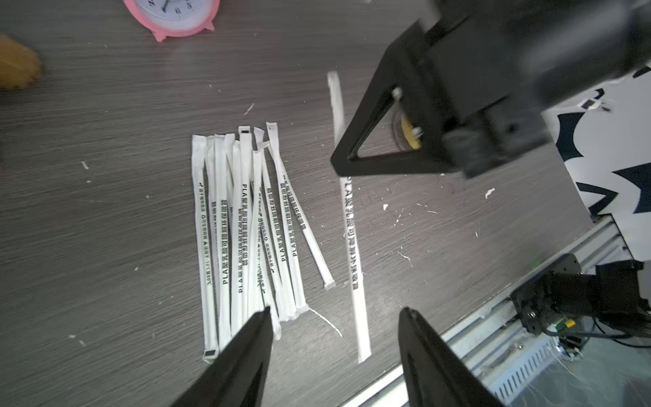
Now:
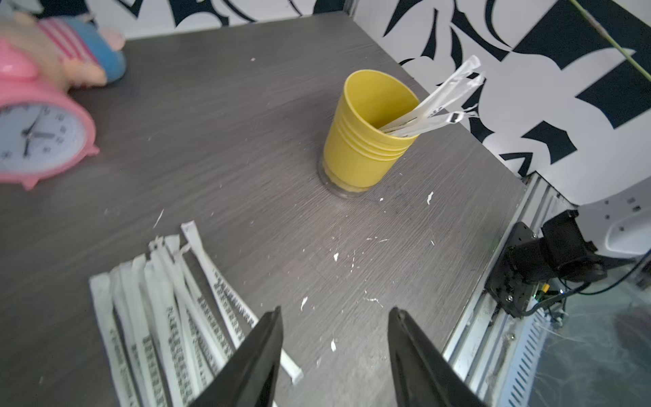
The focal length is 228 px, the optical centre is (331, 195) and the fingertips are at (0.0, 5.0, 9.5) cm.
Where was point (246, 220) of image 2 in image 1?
[318, 142]
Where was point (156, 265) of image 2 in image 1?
[242, 146]
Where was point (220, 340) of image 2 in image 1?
[276, 228]
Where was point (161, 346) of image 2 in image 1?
[232, 212]
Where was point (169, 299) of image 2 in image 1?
[246, 178]
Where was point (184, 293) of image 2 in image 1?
[259, 179]
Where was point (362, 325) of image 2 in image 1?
[390, 273]
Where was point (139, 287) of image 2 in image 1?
[226, 158]
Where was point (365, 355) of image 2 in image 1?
[384, 296]
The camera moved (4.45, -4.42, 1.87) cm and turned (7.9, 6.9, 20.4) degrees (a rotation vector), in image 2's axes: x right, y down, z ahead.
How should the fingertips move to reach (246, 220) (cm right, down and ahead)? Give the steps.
Match in image 1: (318, 142)
Lens distortion: small, but non-square pixels can throw off triangulation
Depth by eye ≈ 32.3 cm
Right of the camera ≈ -12.1 cm
Down from the camera ≈ 3.4 cm
Offset = (right, down, depth) - fingertips = (-12.1, 3.4, 32.3) - (0.0, 5.0, 9.5) = (-12.1, -1.6, 22.8) cm
Between the fingers? no
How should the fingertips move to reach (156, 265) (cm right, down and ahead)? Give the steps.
Match in image 1: (242, 146)
Lens distortion: small, but non-square pixels can throw off triangulation
Depth by eye ≈ 25.6 cm
Right of the camera ≈ -19.9 cm
Down from the camera ≈ 7.4 cm
Offset = (right, down, depth) - fingertips = (-19.9, 7.4, 25.6) - (0.0, 5.0, 9.5) = (-19.9, 2.4, 16.1) cm
Between the fingers? no
